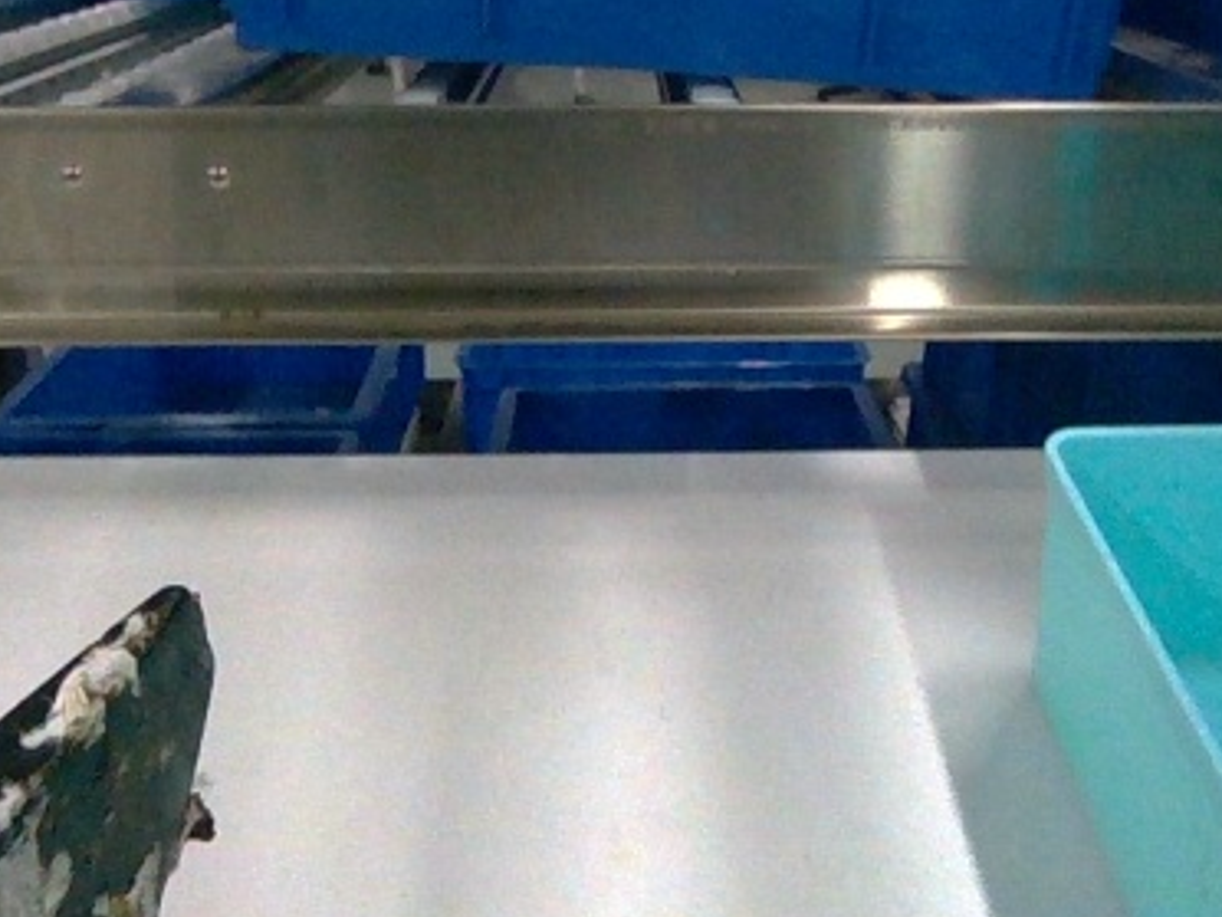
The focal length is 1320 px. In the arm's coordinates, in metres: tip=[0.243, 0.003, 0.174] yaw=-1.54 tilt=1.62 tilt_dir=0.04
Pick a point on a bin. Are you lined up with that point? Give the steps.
Bin: pixel (1141, 701)
Going straight down, the gripper lands: below the image
Error right in the image ≈ 0.136 m
Error up in the image ≈ 0.200 m
Image right, in the arm's axes = (cos(yaw), sin(yaw)) = (cos(-1.54), sin(-1.54)) = (0.031, -1.000)
Image up, in the arm's axes = (-sin(yaw), cos(yaw)) = (1.000, 0.031)
Move = error right * image right + error up * image up = 0.136 * (0.031, -1.000) + 0.200 * (1.000, 0.031) = (0.204, -0.130) m
New position = tip + move = (0.243, 0.003) + (0.204, -0.130) = (0.447, -0.127) m
Distance to move = sqrt(0.204^2 + (-0.130)^2) = 0.242 m
Lined up (within 0.02 m)? 0.242 >= 0.02, so no
